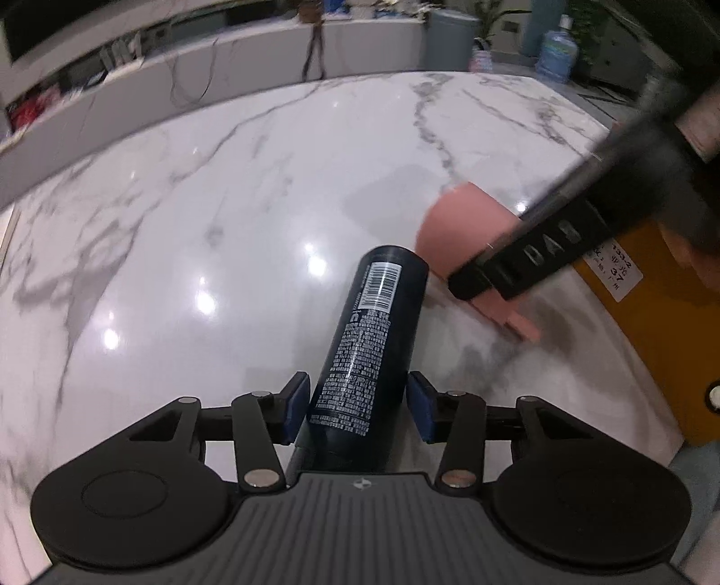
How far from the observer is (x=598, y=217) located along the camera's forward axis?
2.91 inches

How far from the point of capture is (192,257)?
22.2 cm

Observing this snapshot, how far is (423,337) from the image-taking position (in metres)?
0.192

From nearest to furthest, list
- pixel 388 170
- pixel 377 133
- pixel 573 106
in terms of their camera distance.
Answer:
1. pixel 388 170
2. pixel 377 133
3. pixel 573 106

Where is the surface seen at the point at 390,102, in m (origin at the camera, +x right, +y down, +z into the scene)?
(0.036, -0.247, 0.369)

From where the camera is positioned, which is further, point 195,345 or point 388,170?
point 388,170

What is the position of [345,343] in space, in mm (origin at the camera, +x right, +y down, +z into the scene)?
(-7, 19, 149)

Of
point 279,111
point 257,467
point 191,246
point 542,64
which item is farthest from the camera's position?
point 542,64

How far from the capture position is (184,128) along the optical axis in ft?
1.117

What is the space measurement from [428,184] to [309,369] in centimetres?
18.5

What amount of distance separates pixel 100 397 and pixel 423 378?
195mm

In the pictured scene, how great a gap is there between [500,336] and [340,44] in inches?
65.56

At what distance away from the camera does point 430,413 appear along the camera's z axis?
0.106 meters

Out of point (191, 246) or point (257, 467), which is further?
point (191, 246)

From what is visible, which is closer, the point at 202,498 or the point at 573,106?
the point at 202,498

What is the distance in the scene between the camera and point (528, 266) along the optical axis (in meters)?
0.103

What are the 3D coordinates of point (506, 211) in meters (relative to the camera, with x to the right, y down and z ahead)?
(0.086, -0.052, 0.181)

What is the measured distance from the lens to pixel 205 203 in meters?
0.255

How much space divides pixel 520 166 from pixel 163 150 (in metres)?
0.395

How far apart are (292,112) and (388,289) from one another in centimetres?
30.1

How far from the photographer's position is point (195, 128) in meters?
0.335

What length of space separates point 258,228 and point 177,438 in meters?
0.191

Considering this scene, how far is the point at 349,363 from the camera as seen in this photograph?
0.142 meters
